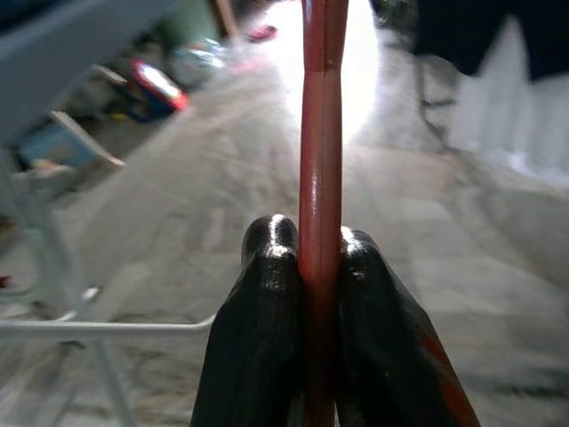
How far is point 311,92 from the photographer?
0.078m

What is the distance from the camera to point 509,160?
100.5 cm

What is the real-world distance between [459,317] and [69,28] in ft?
2.818

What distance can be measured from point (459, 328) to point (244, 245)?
85.2 cm

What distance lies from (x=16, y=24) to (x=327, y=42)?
12.79 inches

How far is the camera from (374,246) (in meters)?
0.076

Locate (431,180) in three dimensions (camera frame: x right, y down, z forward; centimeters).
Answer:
(42.8, -10.3, 106.9)

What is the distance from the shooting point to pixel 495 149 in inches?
39.99

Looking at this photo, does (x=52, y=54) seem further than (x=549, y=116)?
No

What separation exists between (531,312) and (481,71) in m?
0.587

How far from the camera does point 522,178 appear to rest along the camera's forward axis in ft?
3.249

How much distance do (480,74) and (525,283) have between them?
52.2 centimetres

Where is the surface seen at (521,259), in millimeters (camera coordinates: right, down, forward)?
(553, 105, 846)

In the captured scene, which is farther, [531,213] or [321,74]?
[531,213]

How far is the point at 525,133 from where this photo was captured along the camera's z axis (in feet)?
2.978

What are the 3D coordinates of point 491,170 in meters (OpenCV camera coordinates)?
(0.590, -0.129, 1.038)

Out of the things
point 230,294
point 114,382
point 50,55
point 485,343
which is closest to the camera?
point 230,294

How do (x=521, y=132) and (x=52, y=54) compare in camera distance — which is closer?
(x=52, y=54)

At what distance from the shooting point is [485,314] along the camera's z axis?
2.648 ft

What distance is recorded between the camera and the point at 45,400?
870 millimetres

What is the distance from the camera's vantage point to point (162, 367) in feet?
2.822

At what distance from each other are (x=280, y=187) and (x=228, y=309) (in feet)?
3.821

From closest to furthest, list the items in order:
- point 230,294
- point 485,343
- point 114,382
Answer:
1. point 230,294
2. point 114,382
3. point 485,343
